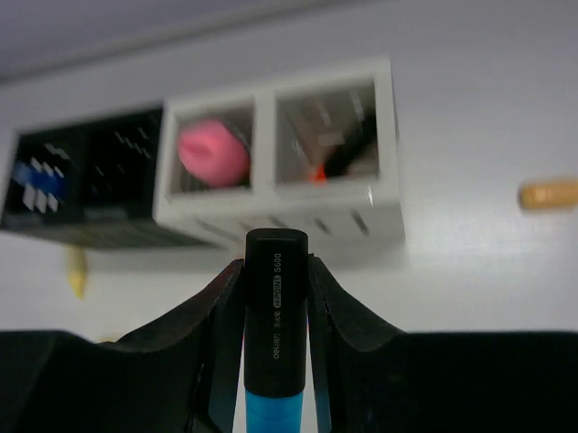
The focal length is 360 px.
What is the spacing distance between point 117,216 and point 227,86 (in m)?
0.246

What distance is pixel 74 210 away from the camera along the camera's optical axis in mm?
311

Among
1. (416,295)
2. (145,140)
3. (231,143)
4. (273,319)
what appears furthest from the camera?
(145,140)

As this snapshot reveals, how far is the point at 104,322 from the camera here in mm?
424

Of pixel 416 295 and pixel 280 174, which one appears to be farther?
pixel 416 295

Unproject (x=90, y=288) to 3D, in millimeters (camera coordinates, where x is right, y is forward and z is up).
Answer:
(-247, 445, -89)

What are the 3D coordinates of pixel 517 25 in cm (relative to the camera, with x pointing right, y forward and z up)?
(22.9, 35.9, 19.2)

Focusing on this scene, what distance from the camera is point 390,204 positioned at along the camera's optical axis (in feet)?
0.752

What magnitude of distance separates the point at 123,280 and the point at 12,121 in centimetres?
37.9

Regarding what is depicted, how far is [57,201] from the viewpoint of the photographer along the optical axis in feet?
1.097

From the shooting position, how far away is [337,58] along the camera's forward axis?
0.421 m

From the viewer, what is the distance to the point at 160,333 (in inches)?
2.99

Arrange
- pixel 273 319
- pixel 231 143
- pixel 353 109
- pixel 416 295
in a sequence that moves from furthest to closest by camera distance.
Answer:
1. pixel 416 295
2. pixel 353 109
3. pixel 231 143
4. pixel 273 319

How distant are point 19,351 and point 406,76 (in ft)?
1.368

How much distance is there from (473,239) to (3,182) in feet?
2.147

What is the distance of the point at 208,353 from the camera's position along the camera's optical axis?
72 mm

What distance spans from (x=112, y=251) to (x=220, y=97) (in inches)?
10.56

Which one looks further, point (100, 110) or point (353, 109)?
point (100, 110)

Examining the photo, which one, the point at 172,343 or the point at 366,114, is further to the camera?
the point at 366,114

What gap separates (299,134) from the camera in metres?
0.318

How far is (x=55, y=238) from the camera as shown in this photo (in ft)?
1.194

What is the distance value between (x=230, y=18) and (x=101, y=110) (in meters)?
0.230

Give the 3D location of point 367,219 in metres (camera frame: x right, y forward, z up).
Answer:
(0.057, 0.264, -0.002)
